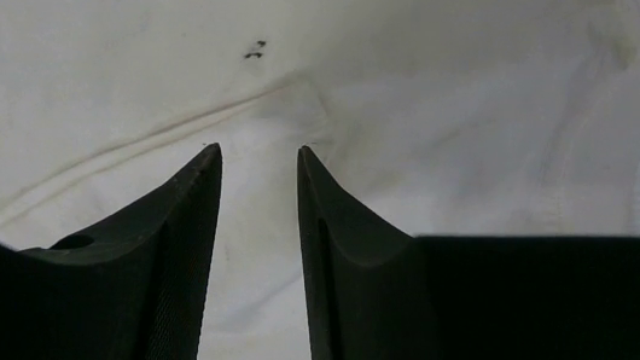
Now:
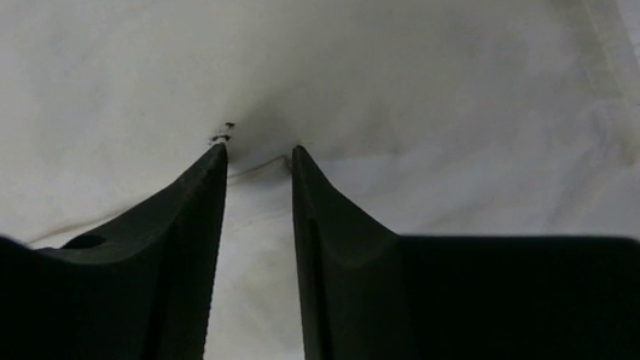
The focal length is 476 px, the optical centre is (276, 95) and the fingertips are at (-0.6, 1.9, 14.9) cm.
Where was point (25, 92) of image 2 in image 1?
[84, 16]
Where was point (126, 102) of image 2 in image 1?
[170, 23]
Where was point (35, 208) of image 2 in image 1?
[86, 129]
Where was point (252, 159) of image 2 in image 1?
[280, 76]
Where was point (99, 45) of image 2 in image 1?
out of view
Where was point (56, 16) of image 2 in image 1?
out of view
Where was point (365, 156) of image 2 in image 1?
[380, 77]
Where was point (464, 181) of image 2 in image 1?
[472, 95]
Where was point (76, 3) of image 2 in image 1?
out of view
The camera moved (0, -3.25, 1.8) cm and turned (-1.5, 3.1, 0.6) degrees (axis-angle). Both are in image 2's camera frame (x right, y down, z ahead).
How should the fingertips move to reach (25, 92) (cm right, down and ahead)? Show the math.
Same point in image 1: (84, 16)
Lens distortion: small
Without the rotation = (84, 16) rotated by (1.5, -3.1, -0.6) degrees = (51, 3)
Parallax in y = 3 − 92 = -89 px
Pixels from centre = 3 − 95 = -92 px
Depth = (focal length × move down − pixels from centre × move ahead) ÷ parallax = (476 × (-3.25) − (-92) × 1.8) ÷ (-89) = (-1547 − (-165.6)) ÷ (-89) = -1381.4 ÷ (-89) = 15.5 cm
Right of the camera = (x − centre x) × depth ÷ focal length = (25 − 276) × 15.5 ÷ 476 = -8.2 cm
Down from the camera = (y − centre y) × depth ÷ focal length = (92 − 95) × 15.5 ÷ 476 = -0.1 cm
Offset = (right, down, depth) − fingertips = (-8.2, -0.1, 15.5) − (-0.6, 1.9, 14.9) = (-7.6, -2.0, 0.6) cm
If I closed now, would that point be between the fingertips? no
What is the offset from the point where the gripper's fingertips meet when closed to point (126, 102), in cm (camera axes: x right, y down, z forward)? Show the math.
Same point in image 1: (170, 23)
Lens distortion: small
Without the rotation = (170, 23) rotated by (1.5, -3.1, -0.6) degrees = (141, 10)
Parallax in y = 10 − 102 = -92 px
Pixels from centre = 10 − 95 = -85 px
Depth = (focal length × move down − pixels from centre × move ahead) ÷ parallax = (476 × (-3.25) − (-85) × 1.8) ÷ (-92) = (-1547 − (-153)) ÷ (-92) = -1394 ÷ (-92) = 15.2 cm
Right of the camera = (x − centre x) × depth ÷ focal length = (126 − 276) × 15.2 ÷ 476 = -4.8 cm
Down from the camera = (y − centre y) × depth ÷ focal length = (102 − 95) × 15.2 ÷ 476 = 0.2 cm
Offset = (right, down, depth) − fingertips = (-4.8, 0.2, 15.2) − (-0.6, 1.9, 14.9) = (-4.2, -1.7, 0.3) cm
If I closed now, would that point be between the fingertips? maybe
